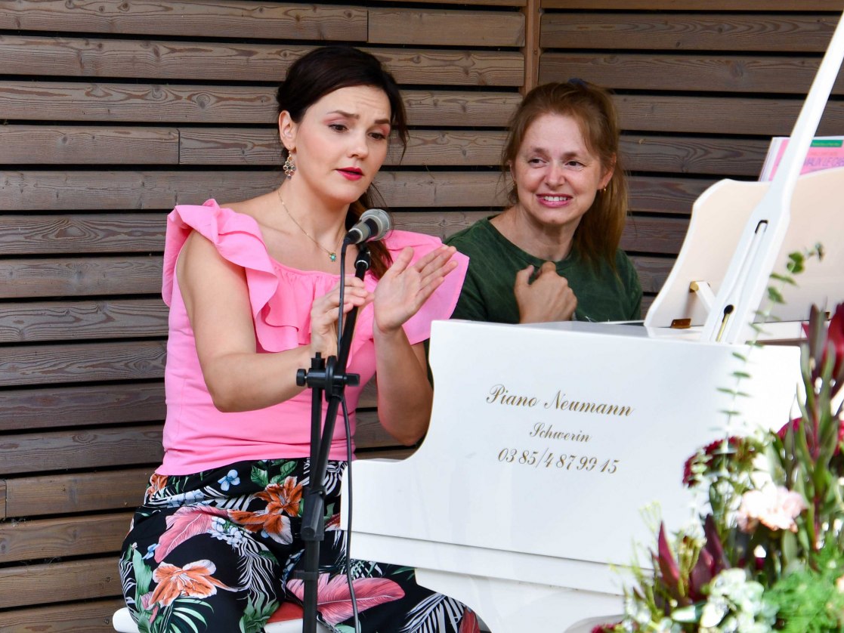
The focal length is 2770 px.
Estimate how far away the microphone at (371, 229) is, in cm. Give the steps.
Opposite edges: (383, 209), (351, 244)
Real span across the line of sight ≈ 6.9 cm
Span in pixels = √((383 − 351)² + (244 − 209)²) = 47 px
Distance = focal length × real span ÷ span in pixels = 2770 × 6.9 ÷ 47 = 406.7 cm
